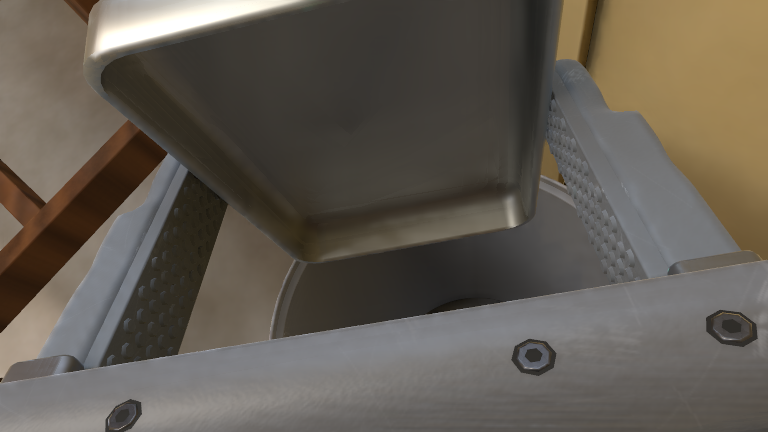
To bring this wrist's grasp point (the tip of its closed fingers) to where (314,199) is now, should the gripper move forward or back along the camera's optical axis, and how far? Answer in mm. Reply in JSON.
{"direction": "forward", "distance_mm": 44}

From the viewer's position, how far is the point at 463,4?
0.387ft

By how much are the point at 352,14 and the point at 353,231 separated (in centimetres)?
11.0

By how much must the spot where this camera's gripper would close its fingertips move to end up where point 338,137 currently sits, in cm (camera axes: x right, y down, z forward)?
(-1.0, 0.0, 0.8)

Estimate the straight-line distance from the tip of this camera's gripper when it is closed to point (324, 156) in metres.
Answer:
0.023

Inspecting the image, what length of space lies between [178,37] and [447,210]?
5.17 inches

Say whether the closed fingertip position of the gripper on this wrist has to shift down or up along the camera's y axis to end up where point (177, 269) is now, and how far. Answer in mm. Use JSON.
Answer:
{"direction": "down", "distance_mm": 35}

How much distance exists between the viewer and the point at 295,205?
19.9cm

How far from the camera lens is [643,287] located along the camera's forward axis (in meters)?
0.066

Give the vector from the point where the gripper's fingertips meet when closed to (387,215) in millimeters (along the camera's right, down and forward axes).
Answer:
(5, 22, 60)

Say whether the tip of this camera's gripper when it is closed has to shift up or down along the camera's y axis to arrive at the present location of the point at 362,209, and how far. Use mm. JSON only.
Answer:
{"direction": "down", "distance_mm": 20}

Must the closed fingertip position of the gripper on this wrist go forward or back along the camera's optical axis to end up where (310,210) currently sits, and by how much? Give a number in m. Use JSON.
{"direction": "forward", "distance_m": 0.052}

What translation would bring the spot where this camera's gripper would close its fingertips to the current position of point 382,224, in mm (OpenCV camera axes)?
(3, 26, 61)

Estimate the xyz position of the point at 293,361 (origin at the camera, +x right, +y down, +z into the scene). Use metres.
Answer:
(-0.011, 0.018, 0.070)

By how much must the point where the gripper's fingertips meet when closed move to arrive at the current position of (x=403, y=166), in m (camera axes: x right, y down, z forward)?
(0.010, 0.006, 0.029)

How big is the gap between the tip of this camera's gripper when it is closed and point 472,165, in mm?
48

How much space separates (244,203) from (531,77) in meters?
0.088

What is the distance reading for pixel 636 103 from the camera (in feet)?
1.341

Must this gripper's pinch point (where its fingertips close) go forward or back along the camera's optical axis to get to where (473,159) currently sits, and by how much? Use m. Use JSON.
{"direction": "forward", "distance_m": 0.030}

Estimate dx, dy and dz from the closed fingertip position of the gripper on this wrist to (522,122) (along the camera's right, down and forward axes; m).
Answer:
(0.042, -0.004, 0.005)
